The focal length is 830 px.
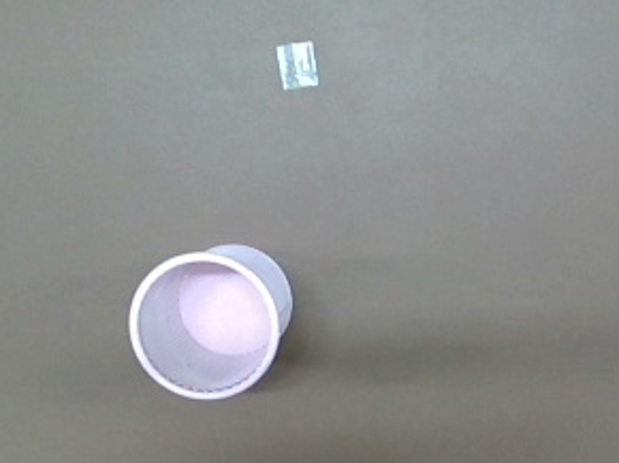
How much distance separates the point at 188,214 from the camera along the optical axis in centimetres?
59.8

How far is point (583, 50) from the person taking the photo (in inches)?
22.19

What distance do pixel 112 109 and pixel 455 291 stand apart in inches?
10.61

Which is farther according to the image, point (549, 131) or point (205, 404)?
point (205, 404)

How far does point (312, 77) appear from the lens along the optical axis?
58.3cm

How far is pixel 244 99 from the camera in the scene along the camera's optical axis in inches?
23.16

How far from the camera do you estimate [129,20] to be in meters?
0.592

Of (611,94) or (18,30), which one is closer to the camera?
(611,94)

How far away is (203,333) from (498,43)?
28.7cm

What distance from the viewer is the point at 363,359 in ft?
1.948

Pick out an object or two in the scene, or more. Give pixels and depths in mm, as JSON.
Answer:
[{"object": "pink cup", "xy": [208, 325], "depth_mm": 594}]

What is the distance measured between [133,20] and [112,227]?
0.141m

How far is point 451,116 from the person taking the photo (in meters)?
0.575

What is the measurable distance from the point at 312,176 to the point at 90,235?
0.535 feet

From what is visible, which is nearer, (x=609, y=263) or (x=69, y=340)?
(x=609, y=263)

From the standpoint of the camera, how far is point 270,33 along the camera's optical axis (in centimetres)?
58.3

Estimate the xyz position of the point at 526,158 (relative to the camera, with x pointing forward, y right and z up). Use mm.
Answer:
(573, 151, 50)

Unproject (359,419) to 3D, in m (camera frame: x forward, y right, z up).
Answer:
(0.597, 0.037, -0.138)
